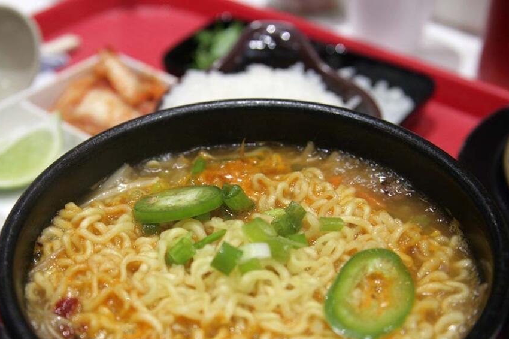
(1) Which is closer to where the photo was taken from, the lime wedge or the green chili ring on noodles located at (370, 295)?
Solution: The green chili ring on noodles.
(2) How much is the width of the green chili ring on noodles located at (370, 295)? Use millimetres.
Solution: 27 mm.
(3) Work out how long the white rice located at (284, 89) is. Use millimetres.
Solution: 118 mm.
